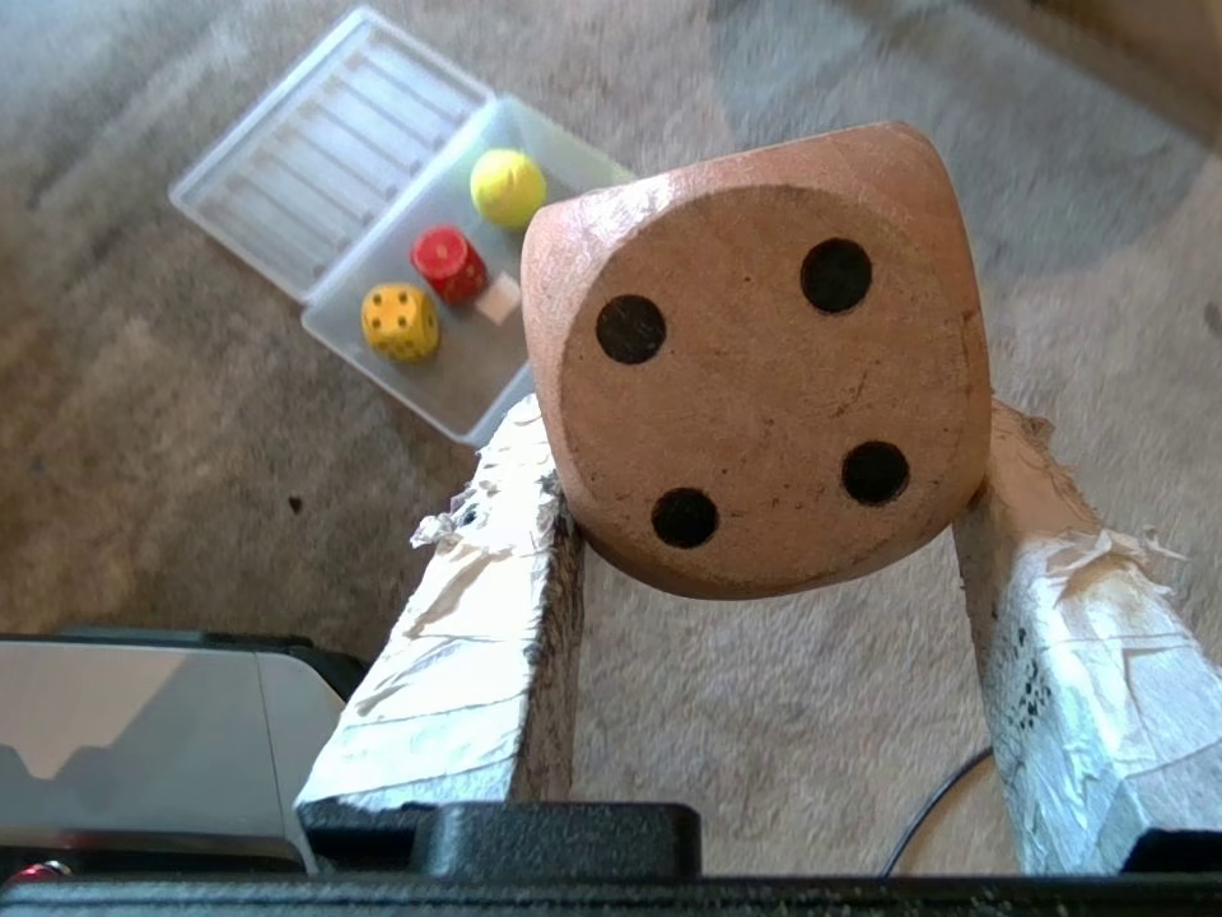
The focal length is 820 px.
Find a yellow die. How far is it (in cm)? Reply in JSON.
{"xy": [397, 310], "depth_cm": 69.3}
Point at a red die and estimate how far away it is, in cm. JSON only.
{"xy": [448, 263], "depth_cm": 70.8}
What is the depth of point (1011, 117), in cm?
80.0
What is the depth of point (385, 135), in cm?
79.6
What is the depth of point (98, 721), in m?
0.428
